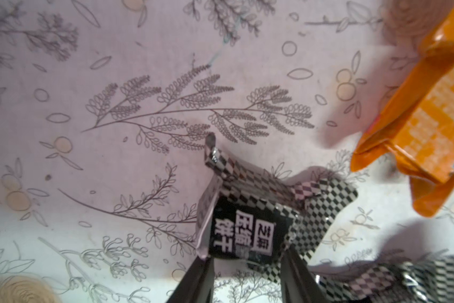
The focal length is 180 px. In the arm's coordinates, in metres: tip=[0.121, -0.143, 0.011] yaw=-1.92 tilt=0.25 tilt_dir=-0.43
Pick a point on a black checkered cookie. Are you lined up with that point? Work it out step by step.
Black checkered cookie: pixel (244, 232)
Where the gripper would land: (249, 246)
Offset right in the picture ~ -0.002 m
Offset up in the picture ~ 0.024 m
Picture right, in the arm's axes = (cos(yaw), sin(yaw)) = (cos(-1.92), sin(-1.92)) = (-0.342, -0.940)
Picture up, in the arm's axes = (-sin(yaw), cos(yaw)) = (0.940, -0.342)
Move = offset right * picture right + offset up * picture up = -0.002 * (-0.342, -0.940) + 0.024 * (0.940, -0.342) = (0.023, -0.006) m
New position = tip + move = (0.121, -0.143) + (0.023, -0.006) = (0.144, -0.149) m
Length of the move = sqrt(0.023**2 + (-0.006)**2) = 0.024 m
Lined up (within 0.02 m)? 0.024 >= 0.02, so no
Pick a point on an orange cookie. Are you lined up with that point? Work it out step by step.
Orange cookie: pixel (443, 107)
Where the gripper would land: (249, 246)
Offset right in the picture ~ 0.071 m
Offset up in the picture ~ 0.069 m
Picture right, in the arm's axes = (cos(yaw), sin(yaw)) = (cos(-1.92), sin(-1.92)) = (-0.342, -0.940)
Picture up, in the arm's axes = (-sin(yaw), cos(yaw)) = (0.940, -0.342)
Move = offset right * picture right + offset up * picture up = 0.071 * (-0.342, -0.940) + 0.069 * (0.940, -0.342) = (0.041, -0.090) m
New position = tip + move = (0.121, -0.143) + (0.041, -0.090) = (0.162, -0.233) m
Length of the move = sqrt(0.041**2 + (-0.090)**2) = 0.099 m
Lined up (within 0.02 m)? 0.099 >= 0.02, so no
